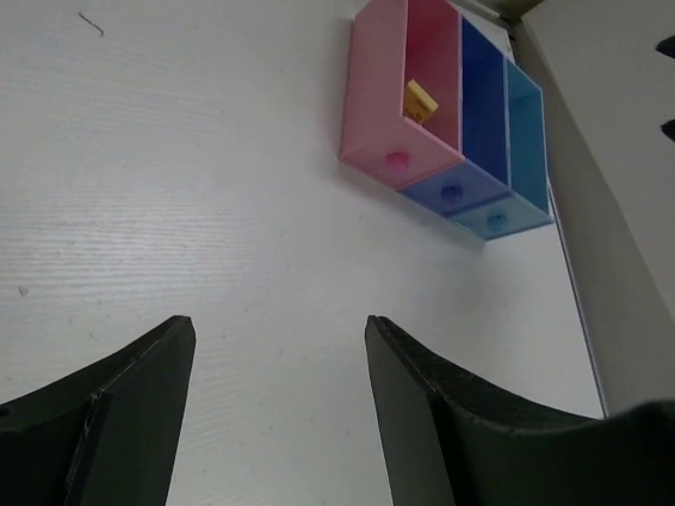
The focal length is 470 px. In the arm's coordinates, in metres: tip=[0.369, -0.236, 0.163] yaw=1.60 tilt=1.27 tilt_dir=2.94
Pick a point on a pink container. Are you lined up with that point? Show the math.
Pink container: pixel (382, 53)
Going straight down, the gripper lands at: (131, 368)
Gap right in the picture: about 0.165 m
Gap up in the picture: about 0.265 m
Picture right, in the arm's axes = (cos(yaw), sin(yaw)) = (cos(1.60), sin(1.60)) = (-0.029, 1.000)
Picture up, in the arm's axes = (-sin(yaw), cos(yaw)) = (-1.000, -0.029)
Move = gap right * picture right + gap up * picture up = 0.165 * (-0.029, 1.000) + 0.265 * (-1.000, -0.029) = (-0.270, 0.157) m
New position = tip + move = (0.369, -0.236) + (-0.270, 0.157) = (0.099, -0.079) m
Distance to move = sqrt((-0.270)^2 + 0.157^2) = 0.312 m
Lined up (within 0.02 m)? 0.312 >= 0.02, so no
